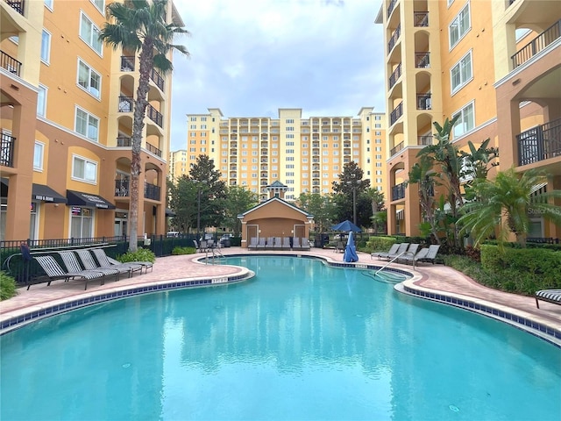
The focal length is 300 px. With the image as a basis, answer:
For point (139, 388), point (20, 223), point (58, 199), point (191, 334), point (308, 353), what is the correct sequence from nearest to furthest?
point (139, 388), point (308, 353), point (191, 334), point (20, 223), point (58, 199)

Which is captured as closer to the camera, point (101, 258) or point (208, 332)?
point (208, 332)

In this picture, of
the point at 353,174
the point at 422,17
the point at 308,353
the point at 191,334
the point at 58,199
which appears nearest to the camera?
the point at 308,353

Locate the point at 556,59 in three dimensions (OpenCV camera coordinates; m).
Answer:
(8.43, -4.62, 9.21)

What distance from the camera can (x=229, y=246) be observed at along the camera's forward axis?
3056cm

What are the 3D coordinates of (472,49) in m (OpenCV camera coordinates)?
(10.55, -8.82, 16.52)

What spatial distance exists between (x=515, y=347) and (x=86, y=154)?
21.3 meters

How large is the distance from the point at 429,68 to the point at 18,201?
23.3 m

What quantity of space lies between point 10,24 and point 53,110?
5153mm

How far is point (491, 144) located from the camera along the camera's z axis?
49.1ft

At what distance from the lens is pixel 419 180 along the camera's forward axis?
16.1m

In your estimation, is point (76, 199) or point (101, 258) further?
point (76, 199)

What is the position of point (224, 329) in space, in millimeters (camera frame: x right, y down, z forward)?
(-1236, 2638, 6691)

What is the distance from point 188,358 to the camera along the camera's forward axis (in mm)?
5172

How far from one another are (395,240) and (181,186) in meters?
21.1

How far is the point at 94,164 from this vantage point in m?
19.0

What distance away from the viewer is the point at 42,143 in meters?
15.0

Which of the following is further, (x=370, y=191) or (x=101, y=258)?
(x=370, y=191)

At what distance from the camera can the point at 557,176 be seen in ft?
37.7

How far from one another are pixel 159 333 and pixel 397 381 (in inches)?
185

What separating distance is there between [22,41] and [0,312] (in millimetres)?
10882

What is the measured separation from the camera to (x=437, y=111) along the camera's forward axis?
19656 mm

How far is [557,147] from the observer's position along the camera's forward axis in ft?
33.6
